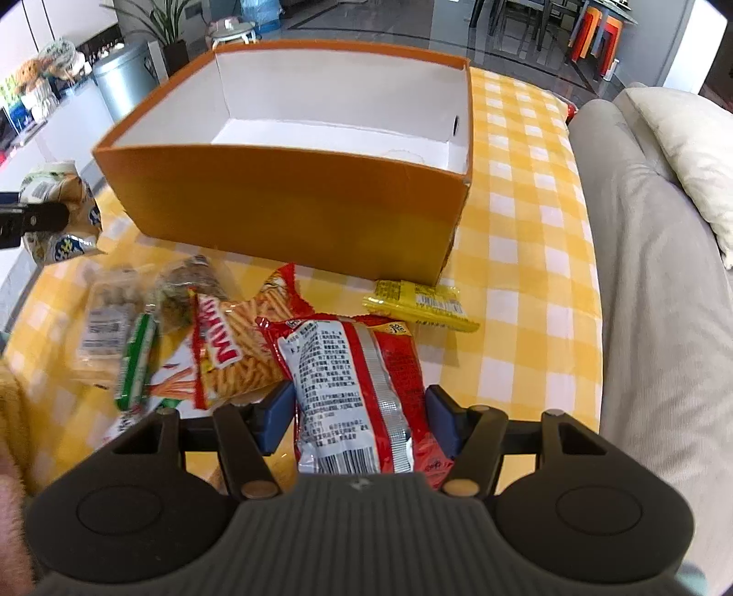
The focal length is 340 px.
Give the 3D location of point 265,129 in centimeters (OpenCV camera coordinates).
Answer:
(-12.0, -22.1, 37.0)

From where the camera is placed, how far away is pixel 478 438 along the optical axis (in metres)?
0.077

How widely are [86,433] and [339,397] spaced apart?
239 millimetres

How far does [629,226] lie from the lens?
0.412m

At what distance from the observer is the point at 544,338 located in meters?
0.248

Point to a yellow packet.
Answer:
[419, 304]

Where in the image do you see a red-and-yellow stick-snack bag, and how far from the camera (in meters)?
(238, 339), 0.199 meters

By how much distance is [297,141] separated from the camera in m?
0.356

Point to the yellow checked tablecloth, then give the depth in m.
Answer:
(526, 239), 0.296 m

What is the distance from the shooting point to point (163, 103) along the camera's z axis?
257 mm

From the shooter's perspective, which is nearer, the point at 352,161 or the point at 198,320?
the point at 352,161

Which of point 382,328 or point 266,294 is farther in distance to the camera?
point 266,294

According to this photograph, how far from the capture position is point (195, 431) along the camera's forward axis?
0.085 meters

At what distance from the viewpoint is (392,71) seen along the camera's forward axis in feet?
0.963

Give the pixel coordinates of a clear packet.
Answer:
(107, 330)

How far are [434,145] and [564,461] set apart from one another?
370mm

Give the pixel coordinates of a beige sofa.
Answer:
(660, 293)

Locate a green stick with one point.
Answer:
[135, 361]

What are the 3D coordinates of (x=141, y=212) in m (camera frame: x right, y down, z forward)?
(-0.201, -0.088, 0.257)

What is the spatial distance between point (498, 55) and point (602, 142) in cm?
167.4

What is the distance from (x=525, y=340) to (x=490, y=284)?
5.4 centimetres

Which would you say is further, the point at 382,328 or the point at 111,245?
the point at 111,245

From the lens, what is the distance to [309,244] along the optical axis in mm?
247
